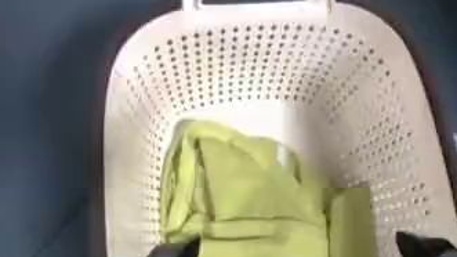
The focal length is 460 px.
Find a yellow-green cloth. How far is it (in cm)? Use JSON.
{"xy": [283, 228], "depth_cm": 54.3}
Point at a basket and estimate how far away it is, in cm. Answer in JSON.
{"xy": [296, 69], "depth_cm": 55.3}
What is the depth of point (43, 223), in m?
0.555
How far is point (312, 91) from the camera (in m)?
0.604
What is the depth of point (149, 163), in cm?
52.7
